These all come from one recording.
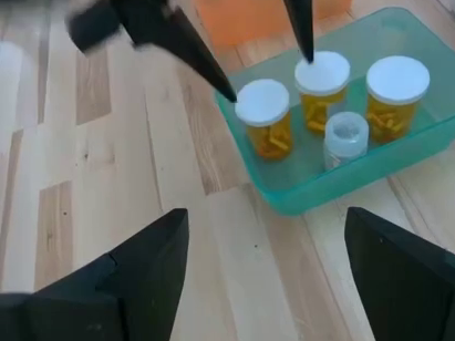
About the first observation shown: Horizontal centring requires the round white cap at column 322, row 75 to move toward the left.
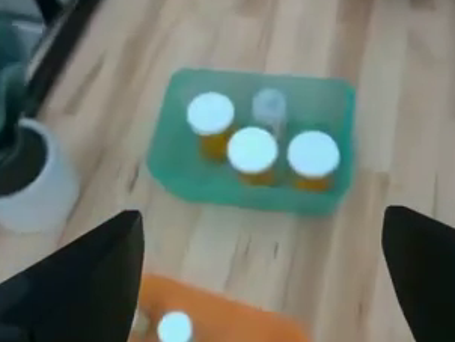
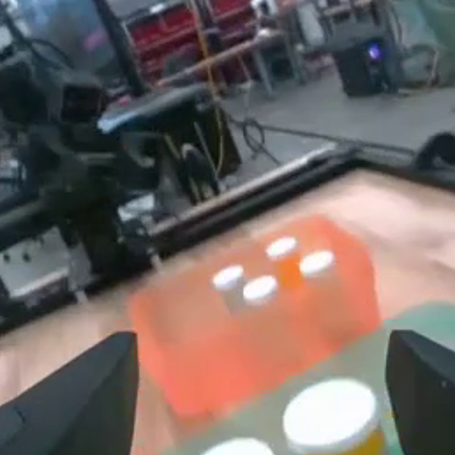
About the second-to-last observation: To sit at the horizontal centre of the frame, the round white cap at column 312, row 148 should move left.
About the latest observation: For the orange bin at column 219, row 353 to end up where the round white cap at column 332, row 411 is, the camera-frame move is 5 cm to the right, 0 cm down and 14 cm back.
